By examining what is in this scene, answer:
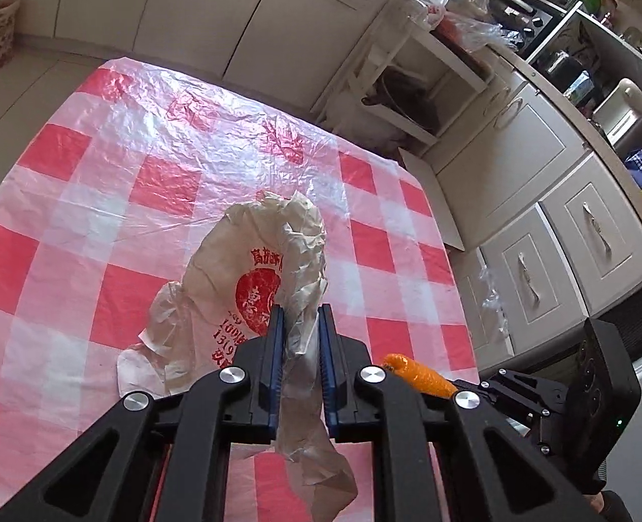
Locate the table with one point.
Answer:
(43, 220)

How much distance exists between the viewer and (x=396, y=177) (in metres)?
0.45

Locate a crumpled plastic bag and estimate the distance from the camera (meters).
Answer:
(246, 271), 0.130 meters

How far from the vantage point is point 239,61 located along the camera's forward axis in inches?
35.74

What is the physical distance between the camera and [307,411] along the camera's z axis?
9.7cm

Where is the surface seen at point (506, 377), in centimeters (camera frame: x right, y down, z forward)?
(15.8, 10.1, 21.8)

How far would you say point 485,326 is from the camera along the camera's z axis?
0.76 m

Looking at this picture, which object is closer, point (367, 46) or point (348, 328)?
point (348, 328)

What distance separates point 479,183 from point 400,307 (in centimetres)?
74.1

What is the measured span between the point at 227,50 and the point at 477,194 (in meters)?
0.96

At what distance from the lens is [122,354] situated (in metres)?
0.15

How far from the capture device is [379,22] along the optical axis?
2.668 ft

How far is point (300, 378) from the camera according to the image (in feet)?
0.33

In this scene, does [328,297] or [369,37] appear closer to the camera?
[328,297]

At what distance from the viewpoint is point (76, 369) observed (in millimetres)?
133

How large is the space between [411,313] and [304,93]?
1.02 metres

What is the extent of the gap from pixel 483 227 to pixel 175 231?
2.798 ft

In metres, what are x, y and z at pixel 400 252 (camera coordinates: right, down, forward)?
(0.094, -0.010, 0.363)

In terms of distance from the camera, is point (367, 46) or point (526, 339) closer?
point (526, 339)
